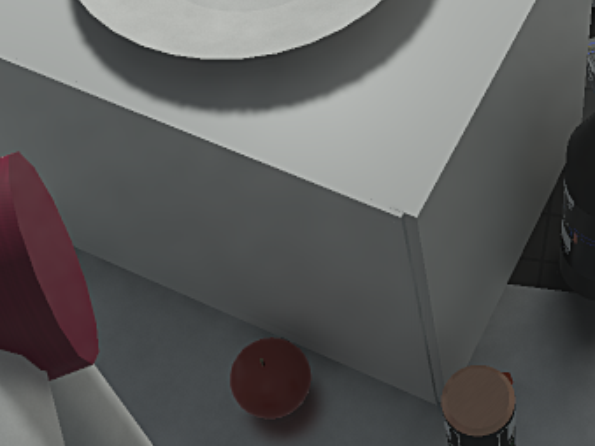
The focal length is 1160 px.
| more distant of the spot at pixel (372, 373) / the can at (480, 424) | the spot at pixel (372, 373) |
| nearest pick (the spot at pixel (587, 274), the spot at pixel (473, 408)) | the spot at pixel (473, 408) |
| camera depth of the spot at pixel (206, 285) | 39.1 in |
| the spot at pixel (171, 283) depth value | 41.0 in |
